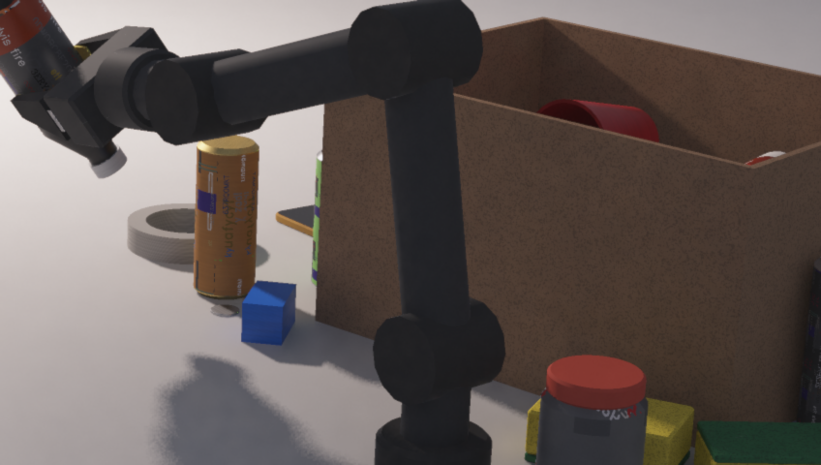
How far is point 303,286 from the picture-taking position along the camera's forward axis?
1.960m

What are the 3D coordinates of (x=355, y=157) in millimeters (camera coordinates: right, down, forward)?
(-44, -61, 1811)

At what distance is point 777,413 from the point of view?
1692 millimetres

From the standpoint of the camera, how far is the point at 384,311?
1.824m

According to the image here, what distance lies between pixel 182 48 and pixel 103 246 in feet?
2.657

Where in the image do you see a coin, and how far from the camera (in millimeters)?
(225, 310), 1883 millimeters

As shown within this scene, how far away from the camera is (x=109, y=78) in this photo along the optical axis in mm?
1685

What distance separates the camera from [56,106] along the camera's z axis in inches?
67.83

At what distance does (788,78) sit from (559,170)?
0.296m

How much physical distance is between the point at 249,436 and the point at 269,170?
0.703m

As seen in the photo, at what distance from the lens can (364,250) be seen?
1.825 metres

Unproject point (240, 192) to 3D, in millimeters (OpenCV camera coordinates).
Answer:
(-143, -34, 1885)

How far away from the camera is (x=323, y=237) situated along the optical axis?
1851 mm

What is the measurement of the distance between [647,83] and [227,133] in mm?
493

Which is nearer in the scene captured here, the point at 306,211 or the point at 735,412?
the point at 735,412

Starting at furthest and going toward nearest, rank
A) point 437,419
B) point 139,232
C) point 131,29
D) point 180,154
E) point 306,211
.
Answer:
point 180,154 > point 306,211 > point 139,232 > point 131,29 > point 437,419

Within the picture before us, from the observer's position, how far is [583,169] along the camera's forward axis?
1.669m

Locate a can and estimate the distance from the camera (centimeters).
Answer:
(226, 217), 188.8 centimeters

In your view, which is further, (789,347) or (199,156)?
(199,156)
